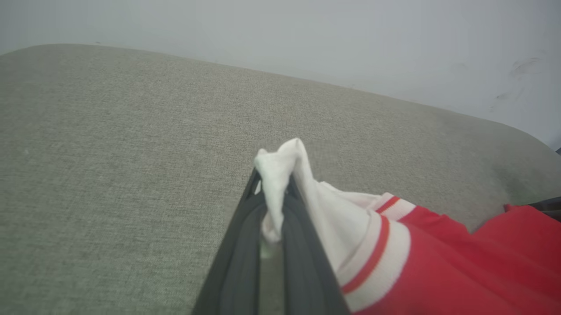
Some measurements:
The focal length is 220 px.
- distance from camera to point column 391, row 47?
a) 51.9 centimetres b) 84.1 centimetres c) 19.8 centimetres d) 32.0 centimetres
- a)
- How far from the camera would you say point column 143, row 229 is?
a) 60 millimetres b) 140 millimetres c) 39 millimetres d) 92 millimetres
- b)
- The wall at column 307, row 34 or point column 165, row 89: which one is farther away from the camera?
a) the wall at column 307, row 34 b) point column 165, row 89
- a)
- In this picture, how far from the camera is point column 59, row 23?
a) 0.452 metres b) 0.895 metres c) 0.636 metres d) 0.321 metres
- a)
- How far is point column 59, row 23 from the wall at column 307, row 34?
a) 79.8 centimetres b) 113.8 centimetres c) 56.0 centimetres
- c)
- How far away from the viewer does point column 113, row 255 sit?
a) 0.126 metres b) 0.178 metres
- a)
